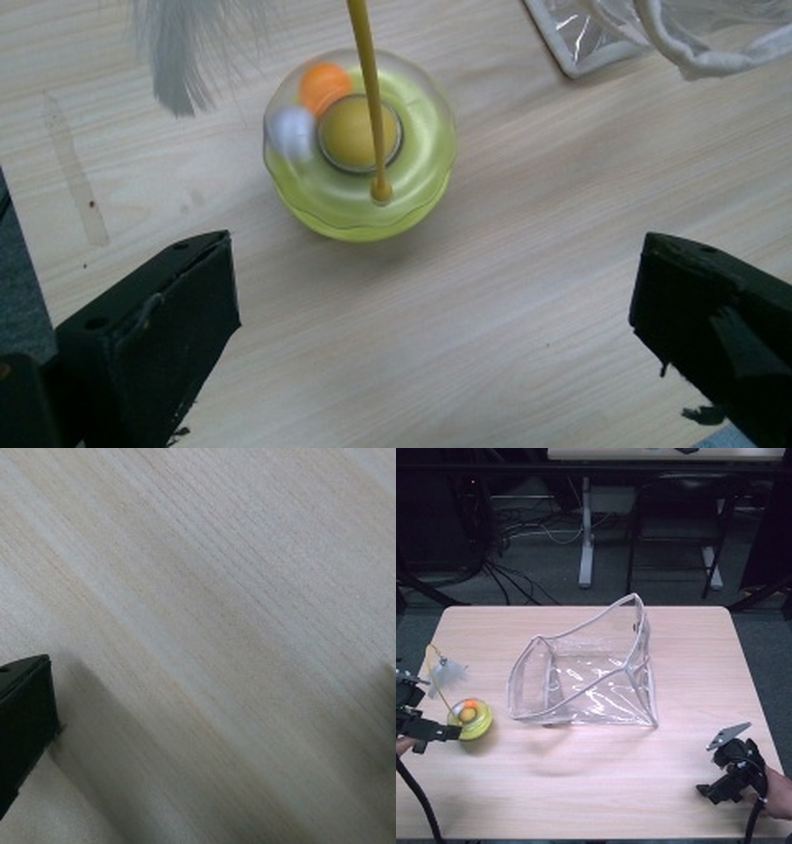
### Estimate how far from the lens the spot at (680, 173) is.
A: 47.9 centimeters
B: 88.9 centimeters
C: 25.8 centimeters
C

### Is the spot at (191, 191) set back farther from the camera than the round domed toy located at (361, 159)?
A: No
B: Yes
B

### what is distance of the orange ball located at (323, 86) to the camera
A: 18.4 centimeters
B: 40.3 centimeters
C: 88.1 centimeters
A

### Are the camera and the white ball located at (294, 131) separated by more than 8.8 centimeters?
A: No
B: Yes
B

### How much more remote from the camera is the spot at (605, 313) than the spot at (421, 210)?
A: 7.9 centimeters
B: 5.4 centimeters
B

